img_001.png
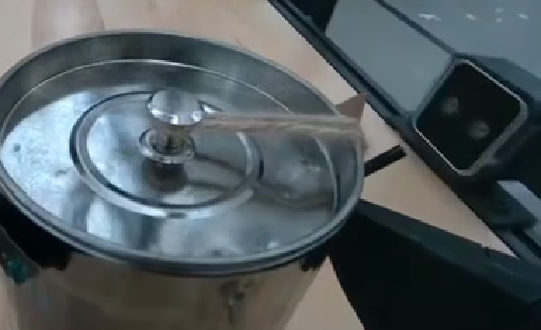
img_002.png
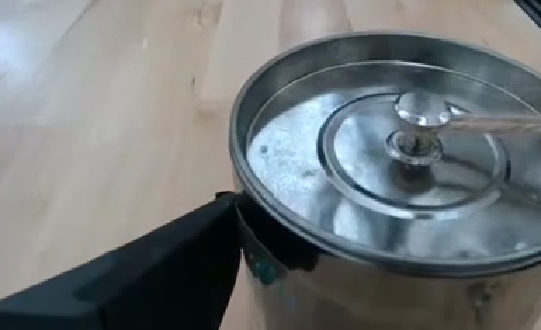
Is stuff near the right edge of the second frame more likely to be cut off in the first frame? no
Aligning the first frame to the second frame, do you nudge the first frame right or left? right
